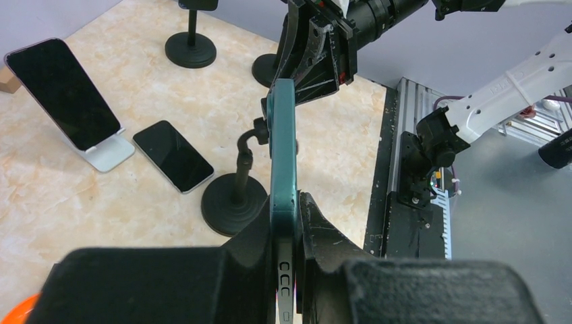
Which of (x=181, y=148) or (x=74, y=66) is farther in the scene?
(x=181, y=148)

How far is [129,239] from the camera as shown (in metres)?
0.425

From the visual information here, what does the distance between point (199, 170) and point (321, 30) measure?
33.4 centimetres

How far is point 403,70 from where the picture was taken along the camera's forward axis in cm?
80.9

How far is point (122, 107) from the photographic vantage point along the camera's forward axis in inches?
21.49

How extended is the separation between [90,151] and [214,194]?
194mm

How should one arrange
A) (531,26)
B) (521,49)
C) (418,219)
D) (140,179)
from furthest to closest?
(521,49) → (531,26) → (418,219) → (140,179)

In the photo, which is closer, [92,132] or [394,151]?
[92,132]

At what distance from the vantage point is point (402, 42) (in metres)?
0.749

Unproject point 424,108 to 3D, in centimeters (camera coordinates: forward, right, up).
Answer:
(76.9, 35.5, 14.2)

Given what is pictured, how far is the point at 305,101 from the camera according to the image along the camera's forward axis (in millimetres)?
355

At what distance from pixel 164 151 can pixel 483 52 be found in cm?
76.4

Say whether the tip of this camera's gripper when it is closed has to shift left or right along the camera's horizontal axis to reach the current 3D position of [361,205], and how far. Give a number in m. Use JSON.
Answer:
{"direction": "right", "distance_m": 0.136}

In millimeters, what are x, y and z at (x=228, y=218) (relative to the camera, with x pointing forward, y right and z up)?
(464, -99, -90)

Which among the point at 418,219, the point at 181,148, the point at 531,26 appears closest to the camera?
the point at 181,148

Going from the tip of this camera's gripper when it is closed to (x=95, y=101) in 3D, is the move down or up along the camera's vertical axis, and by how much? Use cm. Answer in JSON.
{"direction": "up", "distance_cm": 10.9}

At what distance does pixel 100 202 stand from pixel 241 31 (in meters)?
0.542

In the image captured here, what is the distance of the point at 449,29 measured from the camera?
691 millimetres

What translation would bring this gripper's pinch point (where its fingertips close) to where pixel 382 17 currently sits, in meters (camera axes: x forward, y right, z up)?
(0.150, 0.094, 0.168)

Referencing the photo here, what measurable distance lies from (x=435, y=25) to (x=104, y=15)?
782 mm

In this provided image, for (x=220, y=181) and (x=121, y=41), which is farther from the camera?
(x=121, y=41)

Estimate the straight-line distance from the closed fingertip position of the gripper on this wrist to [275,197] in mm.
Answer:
63

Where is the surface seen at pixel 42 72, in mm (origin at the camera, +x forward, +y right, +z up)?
(373, -321, 116)

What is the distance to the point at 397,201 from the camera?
1.894 ft

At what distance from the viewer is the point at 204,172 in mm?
508

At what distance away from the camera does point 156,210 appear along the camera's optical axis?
457mm

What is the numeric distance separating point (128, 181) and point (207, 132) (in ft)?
0.539
